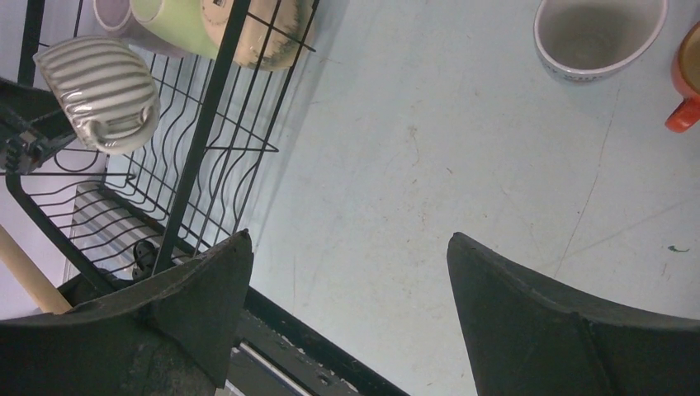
Q: I'm trying to figure out if the surface at 169,236 or the surface at 640,185 is closer to the camera. Which?
A: the surface at 640,185
Q: How far off is the white cup located at 598,34 from whoever took this picture? [centimeters]
A: 27.8 cm
Q: depth from camera for the surface at 290,318
[centimeters]
A: 45.8 cm
Q: Estimate how far from the lens the surface at 432,307 is. [centimeters]
A: 37.0 cm
